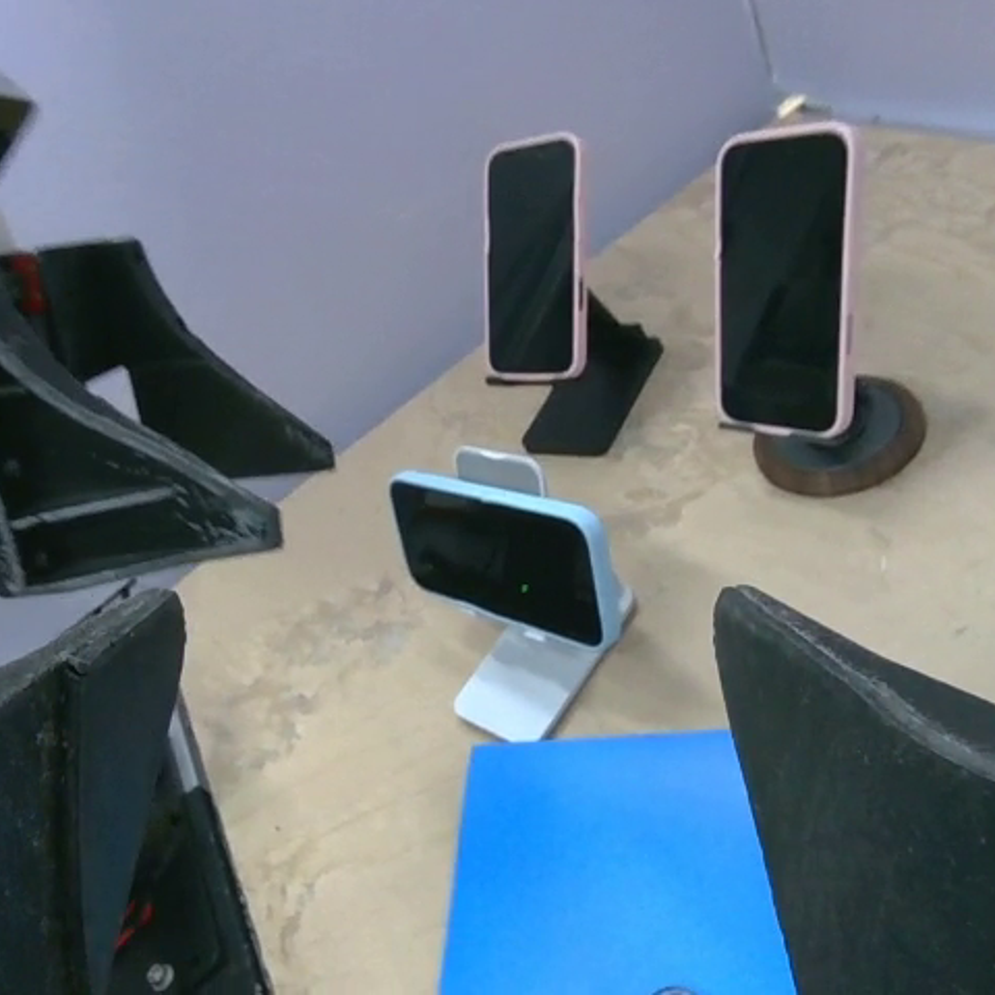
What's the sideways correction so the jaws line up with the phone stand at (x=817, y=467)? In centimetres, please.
Right 20.1 cm.
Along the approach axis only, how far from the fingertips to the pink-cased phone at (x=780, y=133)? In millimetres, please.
330 mm.
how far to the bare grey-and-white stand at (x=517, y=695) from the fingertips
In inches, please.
14.1 in.
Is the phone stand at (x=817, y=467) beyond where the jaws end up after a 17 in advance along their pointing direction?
No.
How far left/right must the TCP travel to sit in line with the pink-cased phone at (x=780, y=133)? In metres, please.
Right 0.157 m.
